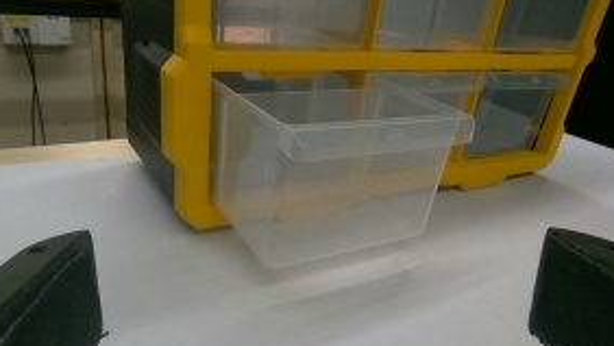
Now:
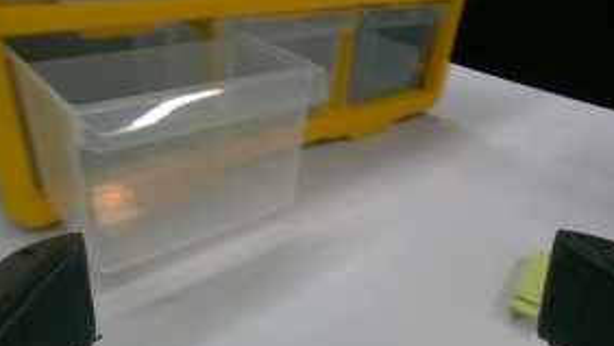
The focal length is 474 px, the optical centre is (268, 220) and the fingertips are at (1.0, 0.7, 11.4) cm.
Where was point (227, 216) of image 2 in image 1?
[369, 236]
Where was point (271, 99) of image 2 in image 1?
[426, 136]
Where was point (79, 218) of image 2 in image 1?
[255, 220]
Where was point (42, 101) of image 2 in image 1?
[238, 123]
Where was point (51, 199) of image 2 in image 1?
[219, 205]
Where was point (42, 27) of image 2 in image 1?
[242, 67]
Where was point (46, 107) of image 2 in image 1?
[238, 129]
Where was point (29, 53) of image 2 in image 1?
[233, 86]
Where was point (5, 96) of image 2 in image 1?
[205, 118]
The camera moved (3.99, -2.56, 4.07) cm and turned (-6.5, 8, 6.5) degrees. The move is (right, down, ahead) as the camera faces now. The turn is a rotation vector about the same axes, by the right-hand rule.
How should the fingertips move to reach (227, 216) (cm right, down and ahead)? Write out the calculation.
Same point in image 1: (369, 236)
Lens distortion: small
Corrected for the turn = (369, 236) rotated by (6.5, -8, -6.5) degrees = (300, 175)
Shift in x = 300 - 227 = 73 px
Pixels from centre = 300 - 268 = 32 px
Depth = (focal length · move right - pixels from centre · move ahead) / shift = (474 · 3.99 - 32 · 4.07) / 73 = (1891.26 - 130.24) / 73 = 1761.02 / 73 = 24.1 cm
Right of the camera = (x - centre x) · depth / focal length = (227 - 268) · 24.1 / 474 = -2.1 cm
Down from the camera = (y - centre y) · depth / focal length = (216 - 220) · 24.1 / 474 = -0.2 cm
From the fingertips = (right, down, depth) - fingertips = (-2.1, -0.2, 24.1) - (1.0, 0.7, 11.4) = (-3.1, -0.9, 12.7) cm
Between the fingers? no
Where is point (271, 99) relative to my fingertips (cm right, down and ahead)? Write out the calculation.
Same point in image 1: (426, 136)
Lens distortion: small
Corrected for the turn = (426, 136) rotated by (6.5, -8, -6.5) degrees = (345, 69)
Shift in x = 345 - 271 = 74 px
Pixels from centre = 345 - 268 = 77 px
Depth = (focal length · move right - pixels from centre · move ahead) / shift = (474 · 3.99 - 77 · 4.07) / 74 = (1891.26 - 313.39) / 74 = 1577.87 / 74 = 21.3 cm
Right of the camera = (x - centre x) · depth / focal length = (271 - 268) · 21.3 / 474 = 0.1 cm
Down from the camera = (y - centre y) · depth / focal length = (99 - 220) · 21.3 / 474 = -5.4 cm
From the fingertips = (right, down, depth) - fingertips = (0.1, -5.4, 21.3) - (1.0, 0.7, 11.4) = (-0.9, -6.1, 9.9) cm
Between the fingers? no
